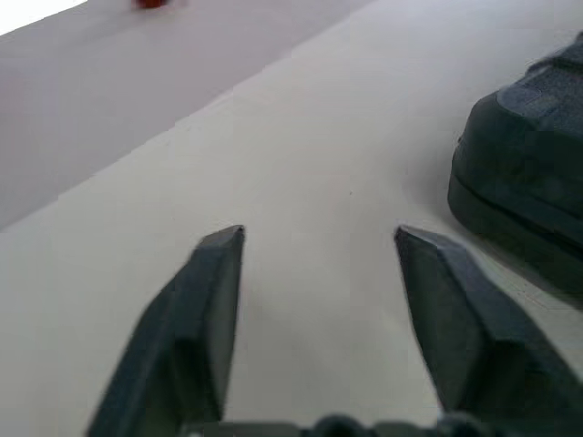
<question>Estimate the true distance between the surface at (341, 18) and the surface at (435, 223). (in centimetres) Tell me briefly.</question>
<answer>roughly 26.2 centimeters</answer>
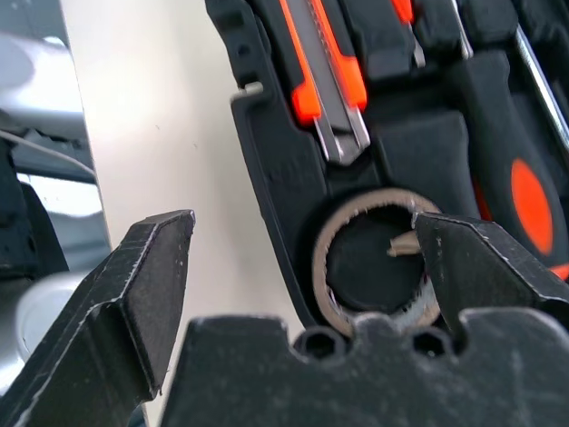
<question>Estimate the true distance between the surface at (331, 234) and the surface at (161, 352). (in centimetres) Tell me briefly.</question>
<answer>roughly 6.9 centimeters</answer>
